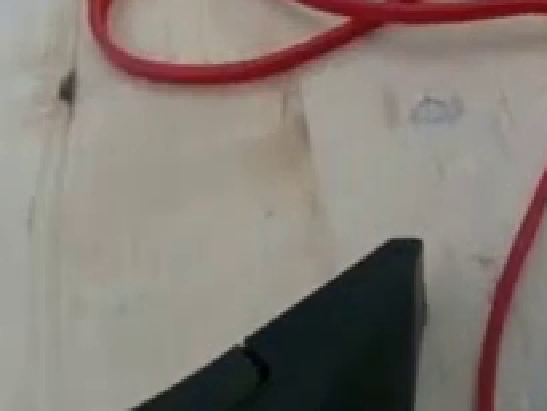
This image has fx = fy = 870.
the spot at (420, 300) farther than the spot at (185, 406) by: 3.1 cm.
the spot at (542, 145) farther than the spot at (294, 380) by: 3.4 cm.
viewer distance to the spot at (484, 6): 11.4 cm.
